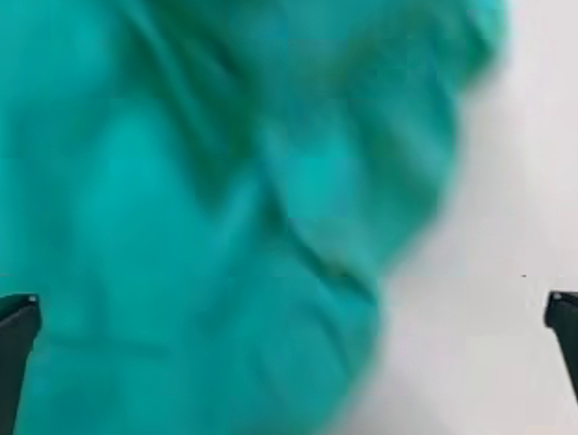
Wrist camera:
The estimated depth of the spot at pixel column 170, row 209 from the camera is 166 millimetres.
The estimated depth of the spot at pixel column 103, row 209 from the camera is 165 millimetres.
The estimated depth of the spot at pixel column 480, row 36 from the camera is 228 millimetres.
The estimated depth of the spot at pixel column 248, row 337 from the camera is 158 millimetres.
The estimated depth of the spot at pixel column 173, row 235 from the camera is 162 millimetres.
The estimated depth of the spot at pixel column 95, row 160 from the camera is 170 millimetres.
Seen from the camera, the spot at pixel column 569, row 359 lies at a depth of 105 millimetres.
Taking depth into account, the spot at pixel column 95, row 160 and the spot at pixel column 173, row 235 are 27 millimetres apart.
